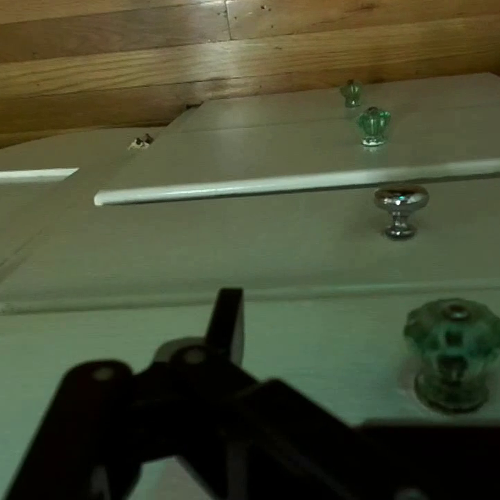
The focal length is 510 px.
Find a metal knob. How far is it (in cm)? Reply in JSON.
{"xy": [399, 211], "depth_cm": 28.5}
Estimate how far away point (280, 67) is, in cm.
83.2
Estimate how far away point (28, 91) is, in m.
0.879
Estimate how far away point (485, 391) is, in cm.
16.2
